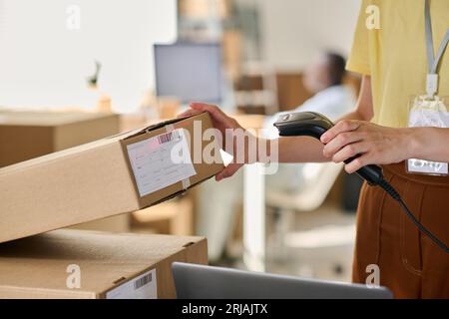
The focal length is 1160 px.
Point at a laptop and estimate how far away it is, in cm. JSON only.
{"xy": [261, 286], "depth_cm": 156.9}
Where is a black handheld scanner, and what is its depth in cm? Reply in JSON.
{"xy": [316, 132], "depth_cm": 182.9}
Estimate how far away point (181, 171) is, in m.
1.856
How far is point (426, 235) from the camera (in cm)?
205.5
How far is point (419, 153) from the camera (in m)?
1.837
